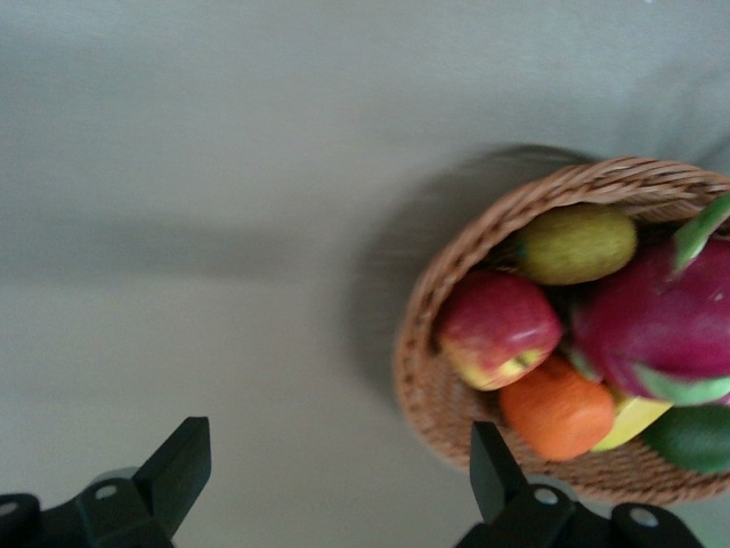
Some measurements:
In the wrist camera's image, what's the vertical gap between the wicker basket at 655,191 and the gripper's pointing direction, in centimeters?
up 10.3 cm
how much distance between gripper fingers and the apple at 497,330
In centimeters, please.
approx. 12.4 cm
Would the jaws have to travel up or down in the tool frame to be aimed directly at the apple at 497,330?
up
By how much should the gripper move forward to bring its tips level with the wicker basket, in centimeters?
approx. 8.1 cm
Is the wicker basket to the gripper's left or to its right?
right
